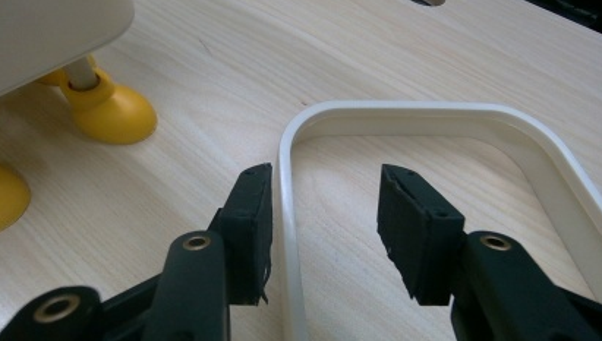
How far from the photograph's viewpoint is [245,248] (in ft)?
0.238

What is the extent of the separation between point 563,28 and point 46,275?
0.477 meters

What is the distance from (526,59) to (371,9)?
0.150m

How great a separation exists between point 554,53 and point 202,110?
32.9 cm

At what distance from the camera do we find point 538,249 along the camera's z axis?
0.184m

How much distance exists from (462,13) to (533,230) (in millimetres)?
235

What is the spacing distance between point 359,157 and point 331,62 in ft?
0.300

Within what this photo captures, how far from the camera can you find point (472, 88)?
0.257 metres

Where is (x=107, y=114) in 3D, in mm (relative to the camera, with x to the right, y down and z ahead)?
(-106, -30, 172)

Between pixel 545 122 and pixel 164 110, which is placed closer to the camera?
pixel 164 110

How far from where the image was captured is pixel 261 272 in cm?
7.7

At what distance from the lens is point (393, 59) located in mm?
262

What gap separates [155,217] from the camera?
0.164m

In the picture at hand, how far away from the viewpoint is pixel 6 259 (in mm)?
144

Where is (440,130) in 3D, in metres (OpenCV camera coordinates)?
(0.094, -0.027, 0.215)

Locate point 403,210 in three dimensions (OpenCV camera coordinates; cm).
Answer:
(2.7, 1.0, 8.4)

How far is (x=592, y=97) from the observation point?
27.3 centimetres

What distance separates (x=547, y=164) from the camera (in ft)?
0.635

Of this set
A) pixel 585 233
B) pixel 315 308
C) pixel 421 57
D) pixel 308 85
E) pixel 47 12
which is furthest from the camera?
pixel 421 57

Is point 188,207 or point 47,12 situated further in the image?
point 188,207

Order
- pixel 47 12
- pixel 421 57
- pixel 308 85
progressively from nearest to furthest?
pixel 47 12 → pixel 308 85 → pixel 421 57

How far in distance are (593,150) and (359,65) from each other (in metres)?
0.186
